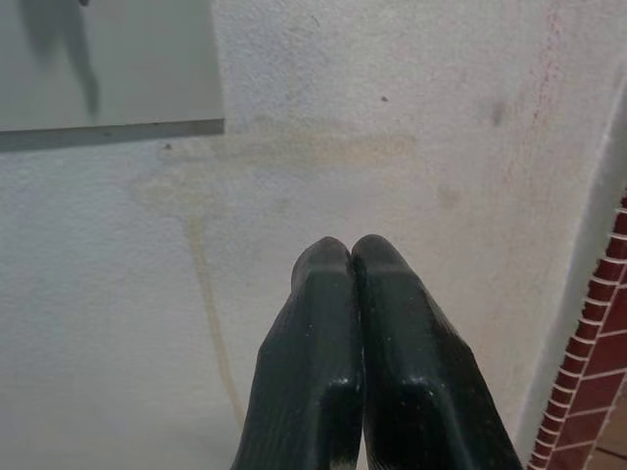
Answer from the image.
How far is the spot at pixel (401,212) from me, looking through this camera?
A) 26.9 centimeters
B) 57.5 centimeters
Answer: A) 26.9 centimeters
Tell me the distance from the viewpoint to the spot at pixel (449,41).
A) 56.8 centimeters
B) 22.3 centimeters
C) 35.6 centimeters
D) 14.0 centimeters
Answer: B) 22.3 centimeters
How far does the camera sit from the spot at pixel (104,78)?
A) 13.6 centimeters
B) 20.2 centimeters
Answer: B) 20.2 centimeters
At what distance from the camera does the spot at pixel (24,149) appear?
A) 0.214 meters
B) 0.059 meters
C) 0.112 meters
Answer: A) 0.214 meters
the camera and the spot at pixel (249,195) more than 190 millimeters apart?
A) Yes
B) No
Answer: A) Yes
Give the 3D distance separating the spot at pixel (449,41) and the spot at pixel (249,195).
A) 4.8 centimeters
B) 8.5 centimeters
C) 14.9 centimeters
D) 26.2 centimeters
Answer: C) 14.9 centimeters
